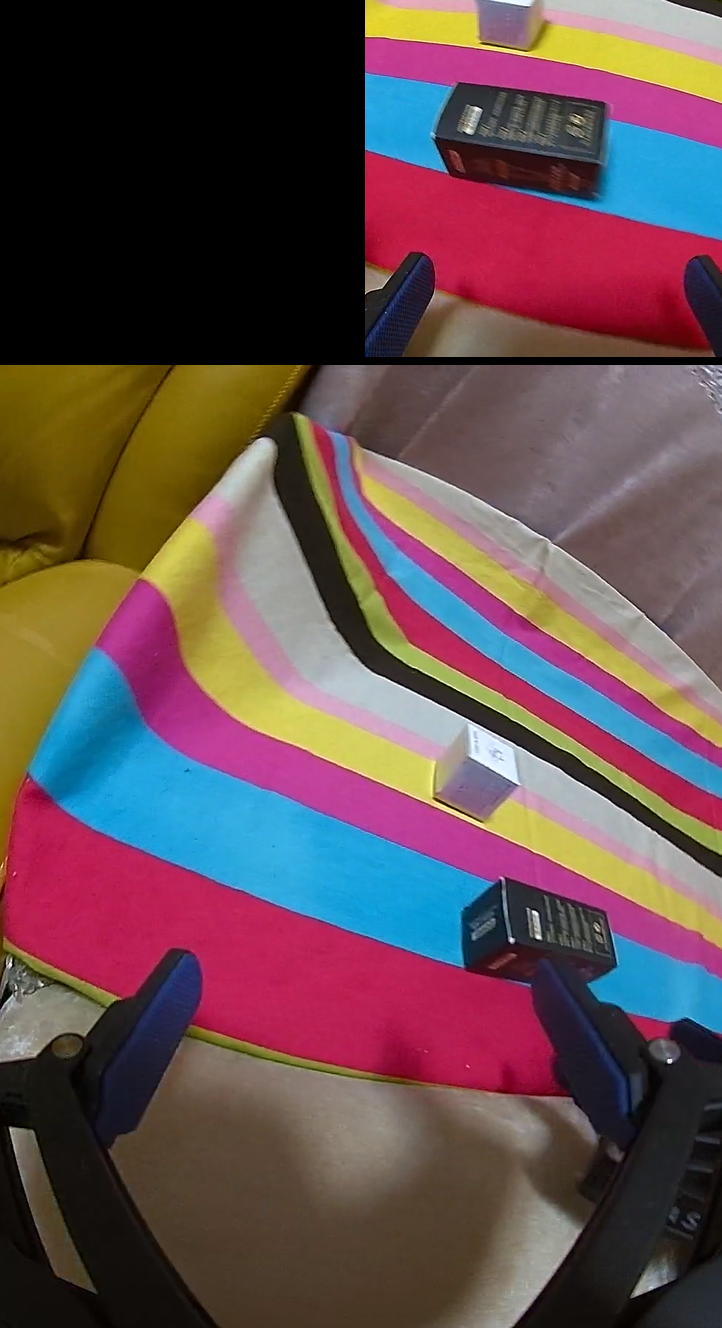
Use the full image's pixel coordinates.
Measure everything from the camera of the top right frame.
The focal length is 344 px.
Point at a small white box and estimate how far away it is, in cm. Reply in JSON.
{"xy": [511, 13], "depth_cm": 21.7}
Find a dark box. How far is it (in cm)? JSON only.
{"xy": [525, 138], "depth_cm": 15.5}
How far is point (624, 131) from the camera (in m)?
0.21
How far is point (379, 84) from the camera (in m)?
0.22
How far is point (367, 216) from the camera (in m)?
0.17
